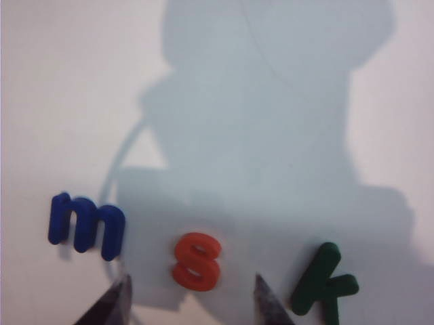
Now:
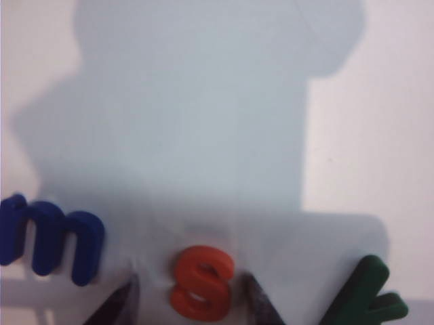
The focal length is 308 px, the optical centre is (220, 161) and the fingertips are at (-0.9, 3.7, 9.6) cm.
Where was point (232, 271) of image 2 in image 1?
[219, 252]
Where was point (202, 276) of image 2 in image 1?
[196, 255]
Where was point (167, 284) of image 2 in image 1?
[170, 262]
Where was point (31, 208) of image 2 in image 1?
[73, 203]
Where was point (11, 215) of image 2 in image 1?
[59, 208]
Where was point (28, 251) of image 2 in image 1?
[71, 235]
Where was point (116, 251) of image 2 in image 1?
[135, 236]
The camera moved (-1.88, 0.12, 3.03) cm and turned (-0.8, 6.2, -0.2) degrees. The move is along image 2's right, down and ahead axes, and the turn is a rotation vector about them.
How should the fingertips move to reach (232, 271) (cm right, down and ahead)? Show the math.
Match in image 1: (219, 252)
Lens distortion: small
Corrected for the turn = (219, 252) rotated by (0.8, -6.2, 0.2) degrees = (185, 248)
Shift in x = 185 - 232 = -47 px
Pixels from centre = 185 - 220 = -35 px
Depth = (focal length * move right - pixels from centre * move ahead) / shift = (308 * (-1.88) - (-35) * 3.03) / (-47) = (-579.04 - (-106.05)) / (-47) = -472.99 / (-47) = 10.1 cm
Right of the camera = (x - centre x) * depth / focal length = (232 - 220) * 10.1 / 308 = 0.4 cm
Down from the camera = (y - centre y) * depth / focal length = (271 - 161) * 10.1 / 308 = 3.6 cm
Offset = (right, down, depth) - fingertips = (0.4, 3.6, 10.1) - (-0.9, 3.7, 9.6) = (1.3, -0.1, 0.5) cm
Would the fingertips close on that exact spot? maybe
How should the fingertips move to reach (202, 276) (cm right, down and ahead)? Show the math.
Match in image 1: (196, 255)
Lens distortion: small
Corrected for the turn = (196, 255) rotated by (0.8, -6.2, 0.2) degrees = (162, 251)
Shift in x = 162 - 202 = -40 px
Pixels from centre = 162 - 220 = -58 px
Depth = (focal length * move right - pixels from centre * move ahead) / shift = (308 * (-1.88) - (-58) * 3.03) / (-40) = (-579.04 - (-175.74)) / (-40) = -403.3 / (-40) = 10.1 cm
Right of the camera = (x - centre x) * depth / focal length = (202 - 220) * 10.1 / 308 = -0.6 cm
Down from the camera = (y - centre y) * depth / focal length = (276 - 161) * 10.1 / 308 = 3.8 cm
Offset = (right, down, depth) - fingertips = (-0.6, 3.8, 10.1) - (-0.9, 3.7, 9.6) = (0.3, 0.1, 0.5) cm
Would the fingertips close on that exact spot? yes
